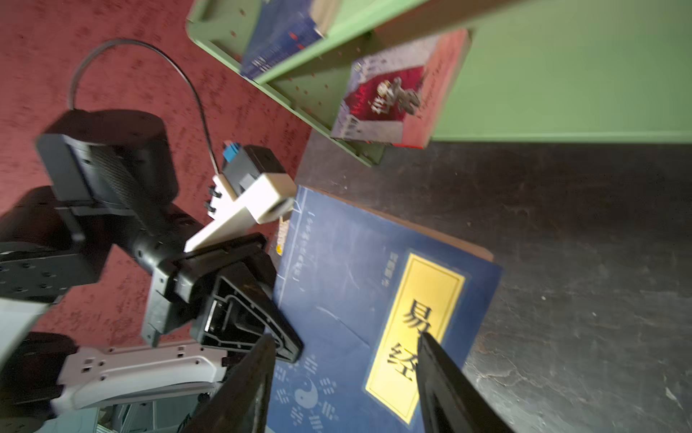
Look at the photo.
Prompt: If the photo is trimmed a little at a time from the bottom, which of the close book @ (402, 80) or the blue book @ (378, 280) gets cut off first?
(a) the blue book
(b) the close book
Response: a

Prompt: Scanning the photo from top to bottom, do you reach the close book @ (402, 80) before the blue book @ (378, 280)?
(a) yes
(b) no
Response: a

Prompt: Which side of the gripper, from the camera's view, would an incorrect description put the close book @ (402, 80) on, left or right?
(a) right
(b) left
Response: b

